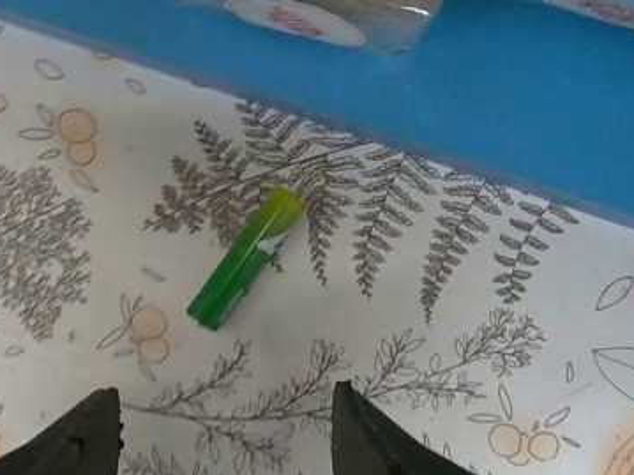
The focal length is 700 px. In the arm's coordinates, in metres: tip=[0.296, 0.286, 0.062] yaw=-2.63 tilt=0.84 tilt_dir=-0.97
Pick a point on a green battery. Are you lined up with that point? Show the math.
Green battery: pixel (264, 232)
Spot straight below the gripper: (245, 380)
Gap right in the picture ~ 0.006 m
Gap up in the picture ~ 0.041 m
Picture right, in the arm's axes = (cos(yaw), sin(yaw)) = (cos(-2.63), sin(-2.63)) = (-0.872, -0.490)
Picture up, in the arm's axes = (-sin(yaw), cos(yaw)) = (0.490, -0.872)
Move = gap right * picture right + gap up * picture up = 0.006 * (-0.872, -0.490) + 0.041 * (0.490, -0.872) = (0.015, -0.039) m
New position = tip + move = (0.296, 0.286) + (0.015, -0.039) = (0.311, 0.247) m
Length of the move = sqrt(0.015**2 + (-0.039)**2) = 0.042 m
Lined up (within 0.02 m)? 0.042 >= 0.02, so no
